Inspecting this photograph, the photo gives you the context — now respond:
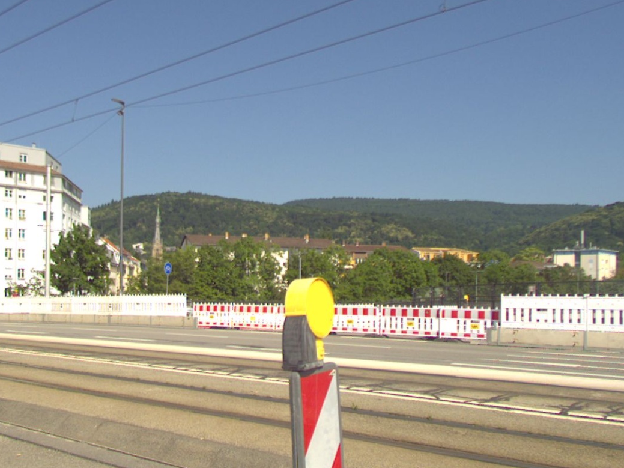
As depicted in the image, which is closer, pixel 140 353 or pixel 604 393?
pixel 604 393

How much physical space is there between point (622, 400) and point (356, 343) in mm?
11352

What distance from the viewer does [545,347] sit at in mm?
17891

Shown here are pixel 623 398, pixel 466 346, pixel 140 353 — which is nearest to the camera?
pixel 623 398

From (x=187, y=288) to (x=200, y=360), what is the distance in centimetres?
6826

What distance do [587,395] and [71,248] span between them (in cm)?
6898

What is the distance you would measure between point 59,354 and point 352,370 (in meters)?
5.98

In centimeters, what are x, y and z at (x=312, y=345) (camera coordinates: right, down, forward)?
(-2, 314, 1735)

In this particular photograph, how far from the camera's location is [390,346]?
17620 millimetres

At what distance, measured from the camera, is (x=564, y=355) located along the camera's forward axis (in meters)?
15.5

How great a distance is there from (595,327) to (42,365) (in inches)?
568

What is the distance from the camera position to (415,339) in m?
21.2

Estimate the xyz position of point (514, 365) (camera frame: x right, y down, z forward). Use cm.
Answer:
(403, 262, 1287)

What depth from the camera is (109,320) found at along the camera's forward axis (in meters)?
28.2

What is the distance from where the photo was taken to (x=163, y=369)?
917cm

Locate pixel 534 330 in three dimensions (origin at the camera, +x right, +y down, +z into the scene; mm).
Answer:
(6169, 2682, 18092)

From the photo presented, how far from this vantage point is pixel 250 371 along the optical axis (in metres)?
9.21

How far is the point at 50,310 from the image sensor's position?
103 ft

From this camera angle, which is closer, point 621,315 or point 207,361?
point 207,361

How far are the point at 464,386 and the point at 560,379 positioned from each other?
1.57 metres

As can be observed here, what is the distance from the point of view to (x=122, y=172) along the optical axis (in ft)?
110

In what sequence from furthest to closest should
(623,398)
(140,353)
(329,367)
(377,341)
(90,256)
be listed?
(90,256)
(377,341)
(140,353)
(329,367)
(623,398)

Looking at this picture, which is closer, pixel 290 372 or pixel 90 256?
pixel 290 372
